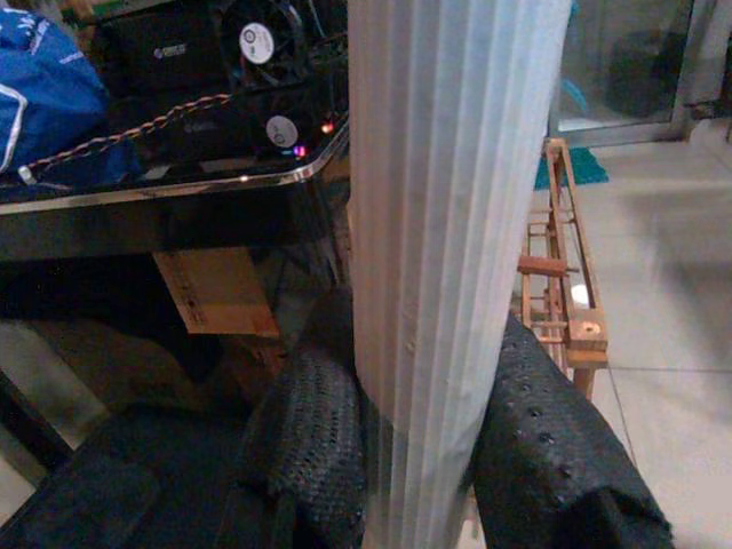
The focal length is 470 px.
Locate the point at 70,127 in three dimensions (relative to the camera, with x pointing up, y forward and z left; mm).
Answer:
(190, 611, 391)

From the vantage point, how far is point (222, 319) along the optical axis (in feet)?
2.167

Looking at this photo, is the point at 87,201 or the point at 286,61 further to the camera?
the point at 286,61

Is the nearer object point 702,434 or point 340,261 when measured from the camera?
point 340,261

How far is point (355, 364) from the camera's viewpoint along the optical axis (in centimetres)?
6.9

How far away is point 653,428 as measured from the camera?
882 mm

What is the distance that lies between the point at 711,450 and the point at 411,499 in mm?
1013

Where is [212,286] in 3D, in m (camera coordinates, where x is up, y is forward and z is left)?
(-0.020, 0.622, 0.208)

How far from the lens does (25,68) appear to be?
560mm

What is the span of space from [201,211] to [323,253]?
11.6 cm

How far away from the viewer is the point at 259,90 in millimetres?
677

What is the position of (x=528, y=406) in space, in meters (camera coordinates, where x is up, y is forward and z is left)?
(-0.018, 0.062, -0.022)

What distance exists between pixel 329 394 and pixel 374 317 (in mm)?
13

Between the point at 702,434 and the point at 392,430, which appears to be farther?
the point at 702,434

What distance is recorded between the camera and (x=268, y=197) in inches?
15.71

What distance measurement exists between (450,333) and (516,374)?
0.052 ft

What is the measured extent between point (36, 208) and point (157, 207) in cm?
14.4

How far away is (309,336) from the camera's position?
75mm

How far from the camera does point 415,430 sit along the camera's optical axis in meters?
0.066

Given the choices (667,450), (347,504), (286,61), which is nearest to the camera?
(347,504)

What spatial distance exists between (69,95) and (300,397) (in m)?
0.704

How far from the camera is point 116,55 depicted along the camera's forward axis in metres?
0.854

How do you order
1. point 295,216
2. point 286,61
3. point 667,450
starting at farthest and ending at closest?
point 667,450
point 286,61
point 295,216
